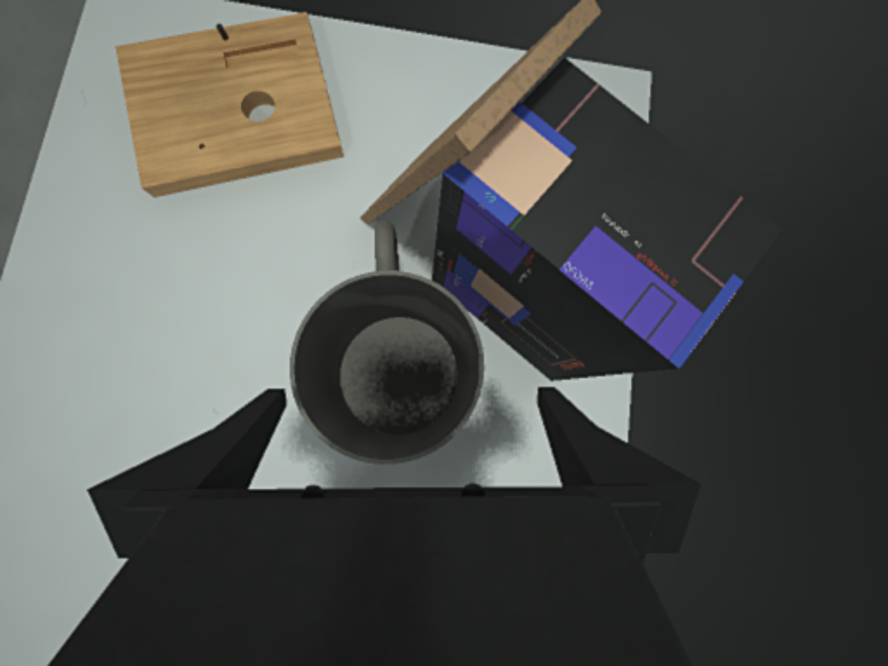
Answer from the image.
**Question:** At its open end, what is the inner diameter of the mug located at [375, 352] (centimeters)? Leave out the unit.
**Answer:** 7.9

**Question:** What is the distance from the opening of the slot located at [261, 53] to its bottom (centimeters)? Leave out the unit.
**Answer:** 0.4

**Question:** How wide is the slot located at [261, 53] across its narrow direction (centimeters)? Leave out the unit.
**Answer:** 1.2

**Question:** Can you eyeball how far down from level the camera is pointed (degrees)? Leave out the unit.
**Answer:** 81

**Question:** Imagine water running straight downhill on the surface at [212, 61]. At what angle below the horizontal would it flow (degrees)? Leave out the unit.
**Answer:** 0

